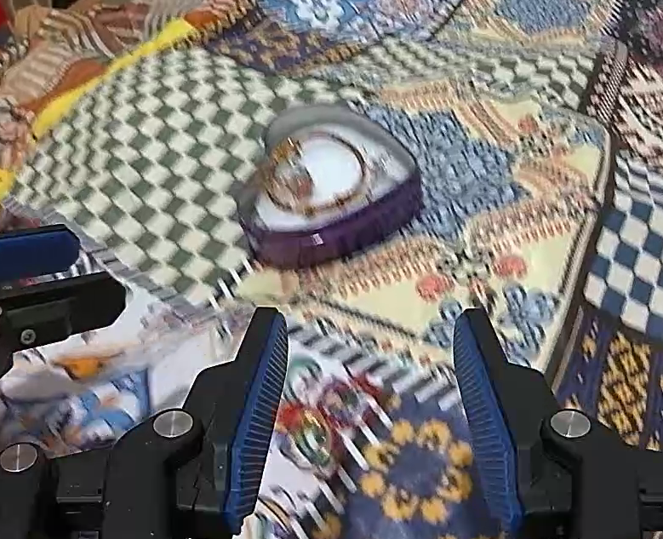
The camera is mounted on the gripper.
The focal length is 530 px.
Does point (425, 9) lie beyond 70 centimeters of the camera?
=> No.
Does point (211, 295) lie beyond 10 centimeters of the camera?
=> Yes.
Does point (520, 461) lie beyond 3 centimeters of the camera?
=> Yes.
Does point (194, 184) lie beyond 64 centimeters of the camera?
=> No.
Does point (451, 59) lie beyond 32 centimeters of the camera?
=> Yes.
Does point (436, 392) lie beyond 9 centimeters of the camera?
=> Yes.
